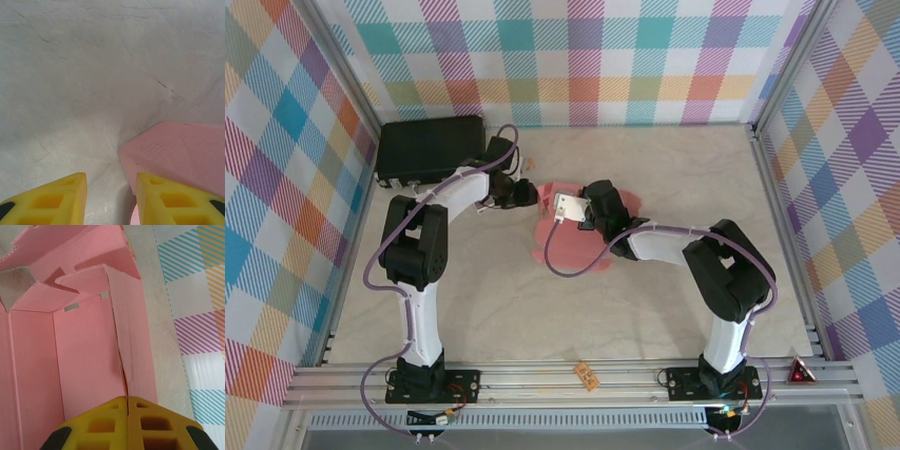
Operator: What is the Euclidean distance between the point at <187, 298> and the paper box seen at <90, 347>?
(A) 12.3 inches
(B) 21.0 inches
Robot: A
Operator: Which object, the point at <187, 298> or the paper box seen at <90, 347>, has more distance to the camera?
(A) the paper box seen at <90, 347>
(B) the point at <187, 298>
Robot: B
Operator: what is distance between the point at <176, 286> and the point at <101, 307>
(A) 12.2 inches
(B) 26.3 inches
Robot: A
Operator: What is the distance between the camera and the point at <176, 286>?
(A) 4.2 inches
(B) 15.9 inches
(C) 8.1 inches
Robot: B
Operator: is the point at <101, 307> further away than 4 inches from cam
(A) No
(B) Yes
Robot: B
